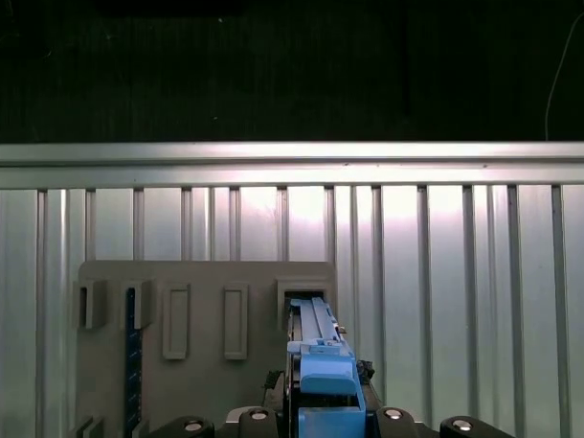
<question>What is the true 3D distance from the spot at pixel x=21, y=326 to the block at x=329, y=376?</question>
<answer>In the real scene, the spot at pixel x=21, y=326 and the block at x=329, y=376 are separated by 29.6 cm, point to point.</answer>
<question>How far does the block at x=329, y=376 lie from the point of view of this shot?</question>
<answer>The block at x=329, y=376 lies at roughly 12.3 cm from the camera.</answer>
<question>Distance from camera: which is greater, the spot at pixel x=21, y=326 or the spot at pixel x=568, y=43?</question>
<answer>Given the spot at pixel x=21, y=326 and the spot at pixel x=568, y=43, the farther one from the lens is the spot at pixel x=568, y=43.</answer>
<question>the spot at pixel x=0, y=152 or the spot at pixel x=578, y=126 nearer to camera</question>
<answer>Checking the spot at pixel x=0, y=152 against the spot at pixel x=578, y=126, the one with less depth is the spot at pixel x=0, y=152.</answer>
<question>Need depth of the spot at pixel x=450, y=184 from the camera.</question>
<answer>The spot at pixel x=450, y=184 has a depth from the camera of 32.2 cm.</answer>
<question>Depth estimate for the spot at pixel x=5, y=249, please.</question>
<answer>In camera coordinates, the spot at pixel x=5, y=249 has a depth of 30.7 cm.</answer>
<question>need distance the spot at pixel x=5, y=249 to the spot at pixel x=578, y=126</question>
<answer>Measured point to point, the spot at pixel x=5, y=249 and the spot at pixel x=578, y=126 are 146.8 cm apart.</answer>
